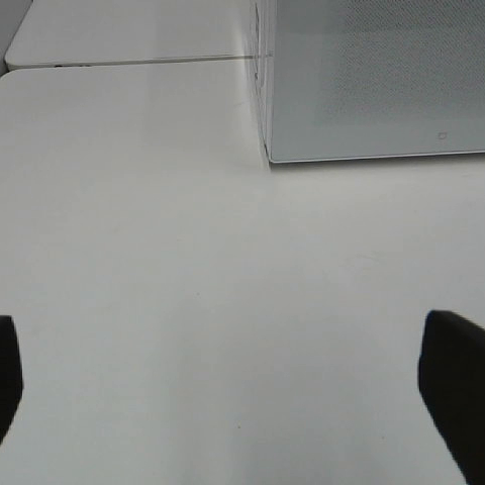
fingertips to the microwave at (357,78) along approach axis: 0.350 m
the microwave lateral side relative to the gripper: Right
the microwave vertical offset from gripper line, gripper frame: Up: 0.033 m
